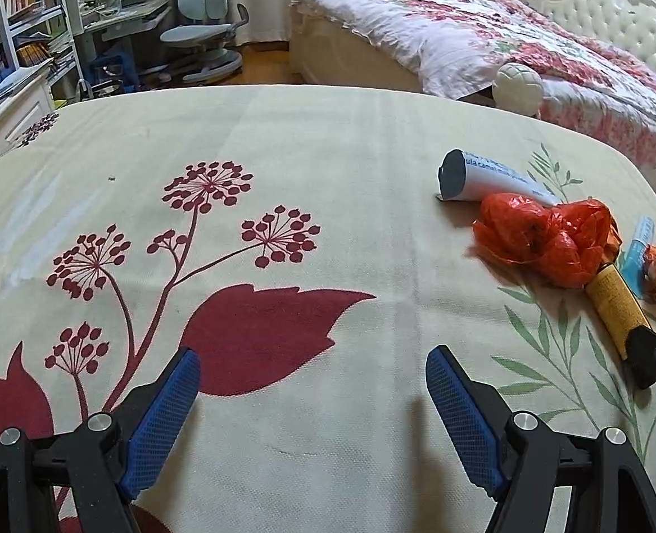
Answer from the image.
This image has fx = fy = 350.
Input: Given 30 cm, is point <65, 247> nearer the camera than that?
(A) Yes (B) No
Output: A
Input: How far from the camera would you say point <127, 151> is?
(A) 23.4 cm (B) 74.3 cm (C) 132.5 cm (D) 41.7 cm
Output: A
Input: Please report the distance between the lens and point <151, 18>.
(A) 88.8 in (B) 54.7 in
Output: B
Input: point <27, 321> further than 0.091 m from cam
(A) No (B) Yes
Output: B
